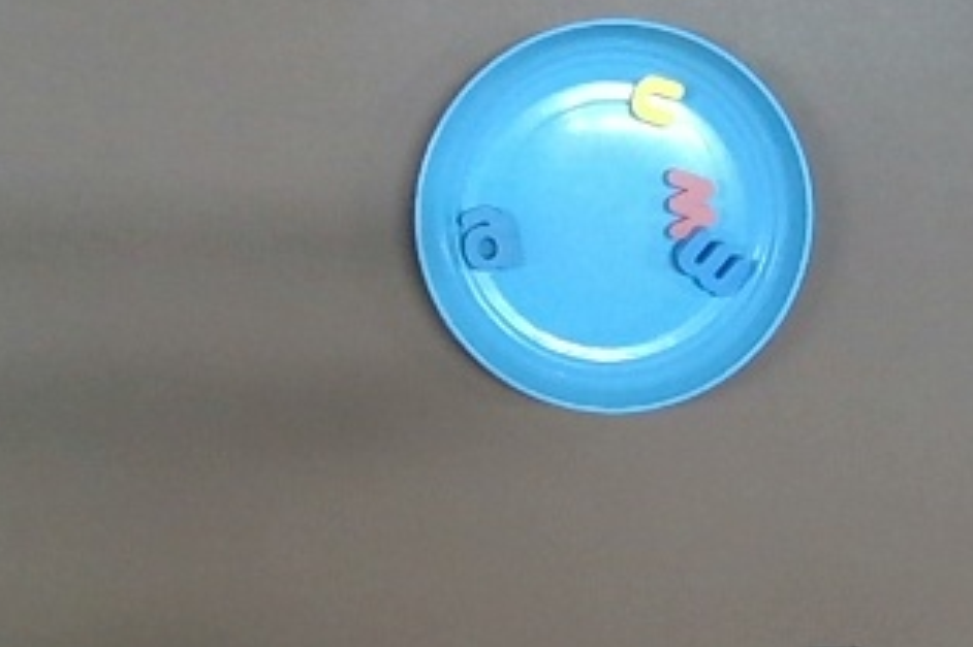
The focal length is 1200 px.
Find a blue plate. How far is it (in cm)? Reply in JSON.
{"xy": [611, 184], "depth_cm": 61.3}
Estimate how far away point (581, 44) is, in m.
0.594
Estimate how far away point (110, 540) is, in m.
0.641
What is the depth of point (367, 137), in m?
0.615
